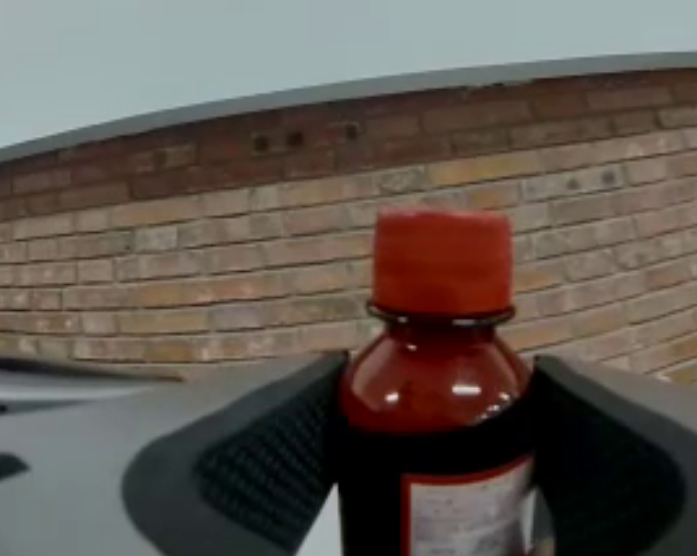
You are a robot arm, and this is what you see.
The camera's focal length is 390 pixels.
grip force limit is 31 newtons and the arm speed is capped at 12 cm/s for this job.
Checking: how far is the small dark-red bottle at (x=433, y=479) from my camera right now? Around 9.3 centimeters
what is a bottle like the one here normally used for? holding liquid
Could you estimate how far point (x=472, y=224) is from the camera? Around 8.6 centimeters
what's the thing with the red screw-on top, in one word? bottle
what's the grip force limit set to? the grip force limit is 31 newtons.
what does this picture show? a gripper with dark textured pads is holding a dark red bottle with a red cap in front of a brick wall under a pale sky.
